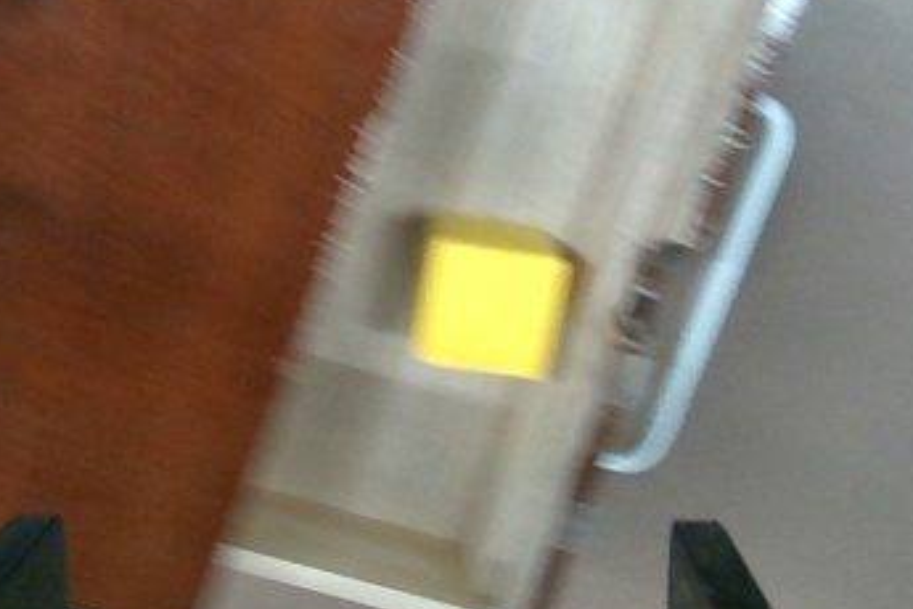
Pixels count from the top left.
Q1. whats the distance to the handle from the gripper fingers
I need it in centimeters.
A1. 30.7 cm

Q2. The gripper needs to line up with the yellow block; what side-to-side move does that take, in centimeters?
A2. right: 3.4 cm

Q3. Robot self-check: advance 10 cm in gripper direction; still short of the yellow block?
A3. yes

